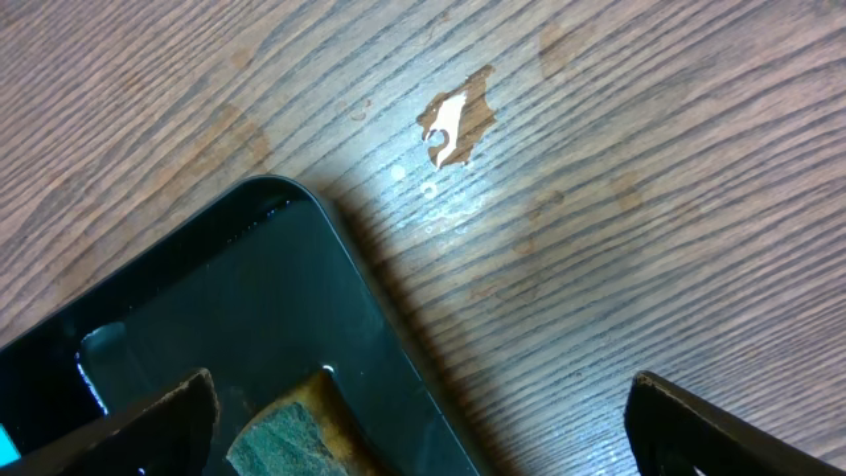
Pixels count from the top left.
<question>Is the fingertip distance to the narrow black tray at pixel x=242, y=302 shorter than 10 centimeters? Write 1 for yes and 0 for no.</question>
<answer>0</answer>
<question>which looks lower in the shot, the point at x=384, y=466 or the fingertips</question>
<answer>the point at x=384, y=466</answer>
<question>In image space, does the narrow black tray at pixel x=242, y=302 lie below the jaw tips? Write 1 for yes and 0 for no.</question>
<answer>0</answer>
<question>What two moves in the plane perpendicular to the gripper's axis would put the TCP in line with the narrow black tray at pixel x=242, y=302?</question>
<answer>left: 8.9 centimeters and down: 4.7 centimeters</answer>
